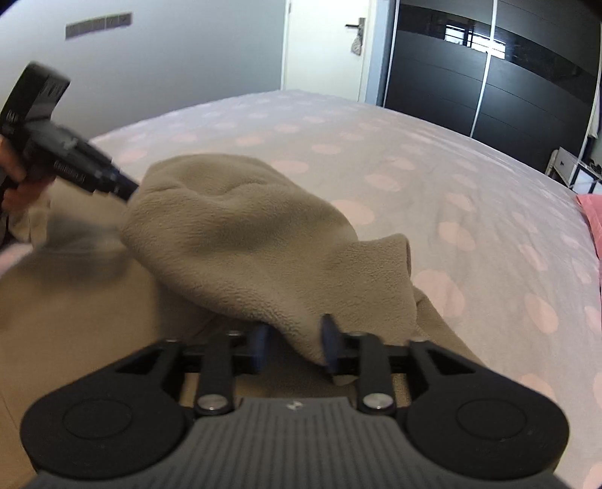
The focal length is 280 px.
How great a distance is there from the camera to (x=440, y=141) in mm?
840

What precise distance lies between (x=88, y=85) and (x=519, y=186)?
197.4 centimetres

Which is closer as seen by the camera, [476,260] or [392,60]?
[476,260]

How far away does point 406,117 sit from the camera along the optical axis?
3.531 ft

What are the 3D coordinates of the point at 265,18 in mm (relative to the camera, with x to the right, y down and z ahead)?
(-267, -1886, 1659)

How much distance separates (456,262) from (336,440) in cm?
36.8

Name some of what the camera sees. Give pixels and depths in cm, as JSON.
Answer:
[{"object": "white door", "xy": [324, 49], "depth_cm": 184.8}]

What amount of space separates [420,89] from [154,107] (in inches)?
72.86

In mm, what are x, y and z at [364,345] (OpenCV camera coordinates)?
(21, 30, 85)

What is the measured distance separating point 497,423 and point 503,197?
70.9 centimetres

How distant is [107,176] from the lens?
0.205 metres

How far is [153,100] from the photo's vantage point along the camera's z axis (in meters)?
1.396

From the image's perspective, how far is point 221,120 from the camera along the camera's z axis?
0.781 m

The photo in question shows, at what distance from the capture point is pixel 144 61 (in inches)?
46.75

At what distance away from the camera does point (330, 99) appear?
1190 mm

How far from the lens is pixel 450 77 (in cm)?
149.7

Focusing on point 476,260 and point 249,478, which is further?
point 476,260

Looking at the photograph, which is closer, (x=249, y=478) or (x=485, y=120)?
(x=249, y=478)
